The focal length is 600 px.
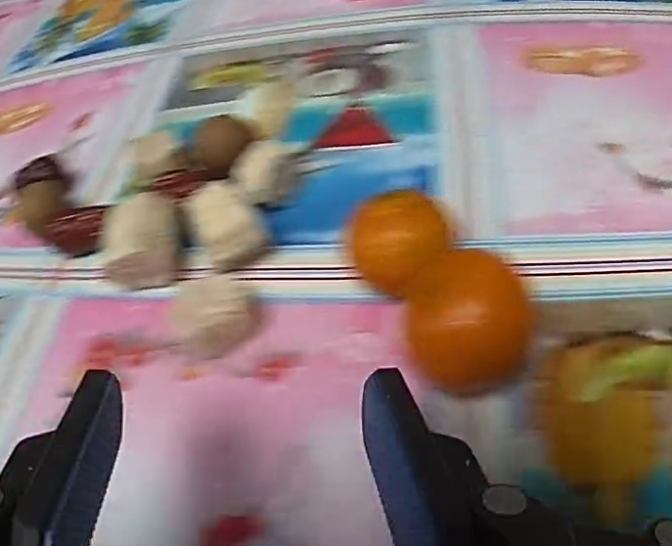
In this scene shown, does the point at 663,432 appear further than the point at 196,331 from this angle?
No

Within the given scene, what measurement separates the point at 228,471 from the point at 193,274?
0.233 ft

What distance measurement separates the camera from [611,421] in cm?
14.0

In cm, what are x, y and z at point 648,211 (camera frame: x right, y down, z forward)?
(10.3, -1.8, 17.7)

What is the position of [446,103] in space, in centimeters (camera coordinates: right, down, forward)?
(4.4, -6.5, 22.6)

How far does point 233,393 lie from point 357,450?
0.129ft

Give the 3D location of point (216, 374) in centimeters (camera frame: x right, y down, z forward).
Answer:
(-3.4, 2.9, 16.8)

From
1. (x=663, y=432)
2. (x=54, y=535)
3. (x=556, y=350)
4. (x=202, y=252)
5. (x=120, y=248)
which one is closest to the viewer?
(x=54, y=535)

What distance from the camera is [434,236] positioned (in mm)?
157

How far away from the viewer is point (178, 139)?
0.244m

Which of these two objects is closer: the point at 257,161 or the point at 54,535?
the point at 54,535

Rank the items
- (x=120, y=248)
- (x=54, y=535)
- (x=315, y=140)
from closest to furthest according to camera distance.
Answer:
(x=54, y=535), (x=120, y=248), (x=315, y=140)

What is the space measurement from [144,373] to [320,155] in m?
0.102

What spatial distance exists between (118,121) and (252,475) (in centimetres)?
18.5

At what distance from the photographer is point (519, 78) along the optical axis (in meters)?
0.228

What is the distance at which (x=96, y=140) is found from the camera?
0.255 meters

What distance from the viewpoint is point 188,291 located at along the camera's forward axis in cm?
17.3

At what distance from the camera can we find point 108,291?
195mm

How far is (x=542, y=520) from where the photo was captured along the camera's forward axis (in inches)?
3.02

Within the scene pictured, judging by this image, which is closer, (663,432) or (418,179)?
(663,432)

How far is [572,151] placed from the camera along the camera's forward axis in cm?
19.9

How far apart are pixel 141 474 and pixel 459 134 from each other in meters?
0.156

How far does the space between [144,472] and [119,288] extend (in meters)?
0.070
